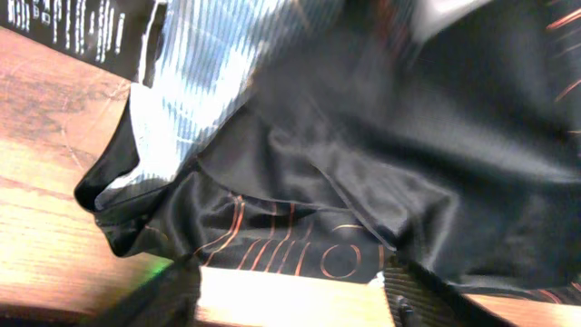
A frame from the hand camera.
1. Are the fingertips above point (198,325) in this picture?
Yes.
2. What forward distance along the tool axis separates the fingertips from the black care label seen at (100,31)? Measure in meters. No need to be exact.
0.04 meters from the fingertips.
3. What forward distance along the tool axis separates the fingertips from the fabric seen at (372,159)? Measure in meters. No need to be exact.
0.06 meters from the fingertips.
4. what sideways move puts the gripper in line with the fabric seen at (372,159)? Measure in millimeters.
39 millimeters right, more or less.
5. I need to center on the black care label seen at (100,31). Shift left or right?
Left, that's it.
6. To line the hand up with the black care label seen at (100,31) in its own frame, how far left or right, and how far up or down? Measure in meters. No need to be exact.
You'd move 0.07 meters left and 0.07 meters up.
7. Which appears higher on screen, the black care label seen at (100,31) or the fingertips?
In the image, the black care label seen at (100,31) appears higher than the fingertips.
